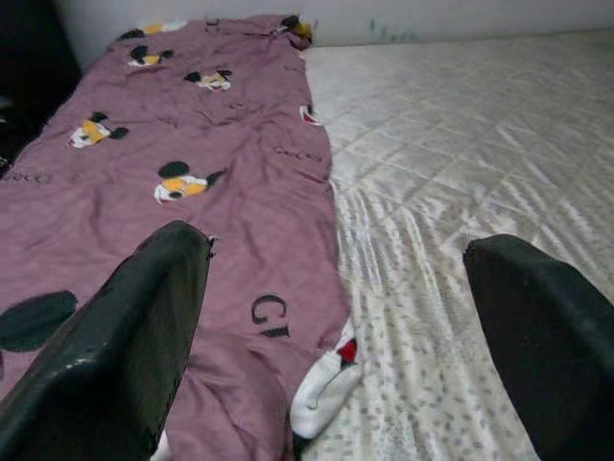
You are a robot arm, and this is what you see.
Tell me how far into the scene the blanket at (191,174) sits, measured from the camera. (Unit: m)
The blanket at (191,174) sits about 0.726 m away.
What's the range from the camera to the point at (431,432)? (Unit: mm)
385 mm from the camera.
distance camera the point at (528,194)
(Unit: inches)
26.2 in.
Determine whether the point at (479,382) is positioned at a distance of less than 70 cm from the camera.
yes
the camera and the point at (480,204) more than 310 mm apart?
yes
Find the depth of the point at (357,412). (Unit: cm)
Looks like 40.4 cm.
